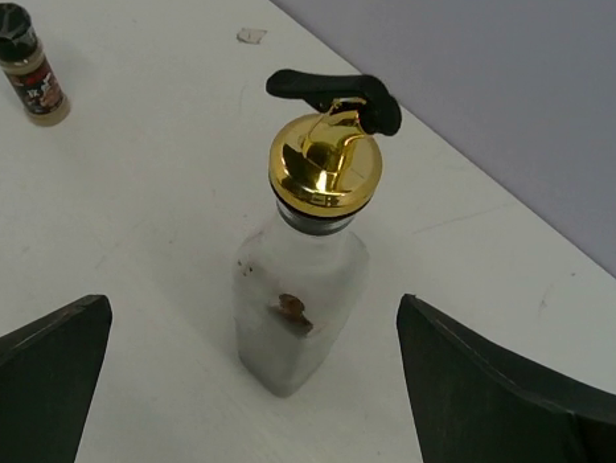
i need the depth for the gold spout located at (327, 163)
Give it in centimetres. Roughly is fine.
16

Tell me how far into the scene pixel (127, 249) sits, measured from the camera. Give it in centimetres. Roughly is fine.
43

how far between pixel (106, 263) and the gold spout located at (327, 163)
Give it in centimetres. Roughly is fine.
31

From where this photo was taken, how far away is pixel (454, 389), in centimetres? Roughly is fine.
11

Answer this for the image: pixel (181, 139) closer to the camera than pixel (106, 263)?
nope

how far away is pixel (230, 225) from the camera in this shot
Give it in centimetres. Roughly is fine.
45

